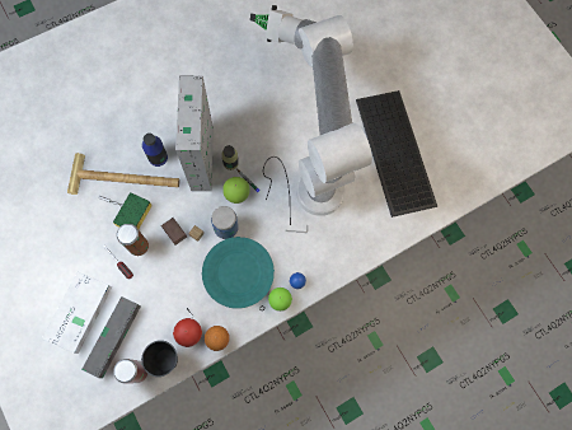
Between the box near x=111, y=337 and the can near x=132, y=239, the distance is 0.25 metres.
The camera sees pixel x=331, y=204 at a depth of 1.52 metres.
From where the picture was taken, the can near x=132, y=239 is about 1.37 metres away.
As the crow flies, the keyboard near x=395, y=154 to pixel x=75, y=257 is 0.90 metres.
From the viewpoint of this photo, the box near x=111, y=337 is 1.40 metres away.
The distance from the camera to the plate near x=238, y=272 is 1.49 metres.
Ranking the keyboard near x=395, y=154 and pixel x=24, y=424 by depth, the farther comes out as the keyboard near x=395, y=154.
